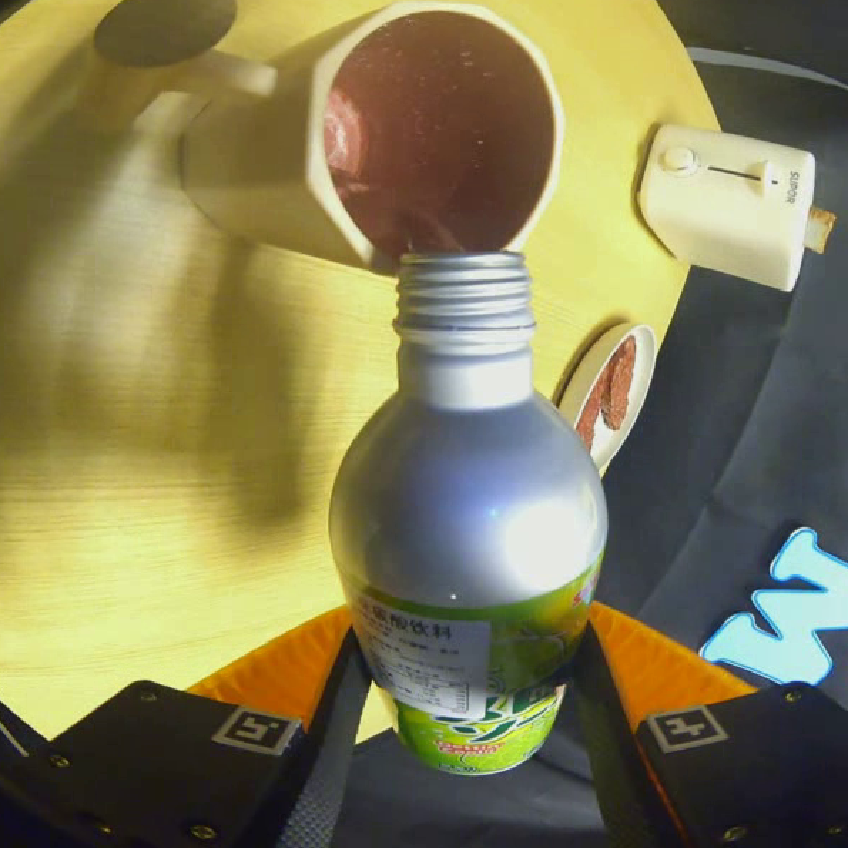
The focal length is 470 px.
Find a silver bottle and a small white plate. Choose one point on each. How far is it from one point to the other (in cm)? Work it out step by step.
Silver bottle: at (469, 500), depth ≈ 8.2 cm
Small white plate: at (596, 358), depth ≈ 42.1 cm
Gap in the image plane ≈ 14.4 cm
Depth gap = 42.1 - 8.2 = 33.9 cm
Total distance = √(gap in the image plane² + depth gap²) = √(14.4² + 33.9²) = 36.8 cm
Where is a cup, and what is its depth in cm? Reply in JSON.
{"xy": [386, 156], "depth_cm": 15.9}
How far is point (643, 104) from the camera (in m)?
0.333
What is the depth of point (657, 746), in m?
0.061
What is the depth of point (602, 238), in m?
0.385
